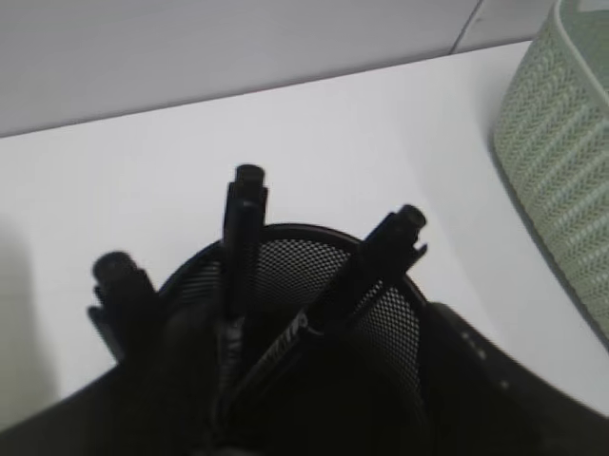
Is it the spot at pixel (372,32) or the spot at pixel (264,13) that's farther from the camera? spot at pixel (372,32)
Can you estimate how far the spot at pixel (372,32) is from the spot at pixel (15,266)? (in mm) Digits only. 234
For this photo, is the spot at pixel (15,266) or the spot at pixel (421,237) closer to the camera? spot at pixel (15,266)
Report the point-to-point distance between the spot at pixel (128,93) and the spot at pixel (264,13). (in mm) Digits only. 84
The spot at pixel (128,93) is it farther from camera than the spot at pixel (292,277)? yep
The spot at pixel (389,141) is how far from the camera? (in mm) Digits only. 288
In the actual world, the spot at pixel (389,141) is how far from the spot at pixel (421,237)? (in mm) Digits only. 65
